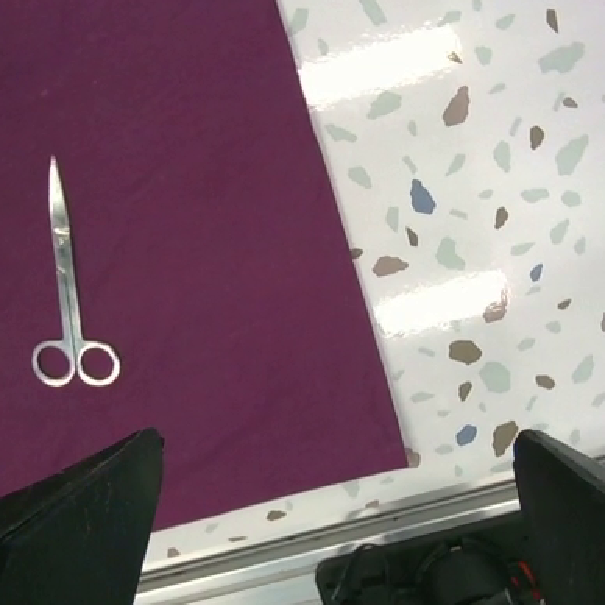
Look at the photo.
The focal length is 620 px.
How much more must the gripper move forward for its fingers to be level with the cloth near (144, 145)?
The fingertips would draw level with the cloth near (144, 145) after a forward move of 9.3 in.

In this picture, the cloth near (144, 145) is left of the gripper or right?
Measured against the claw, the cloth near (144, 145) lies left.

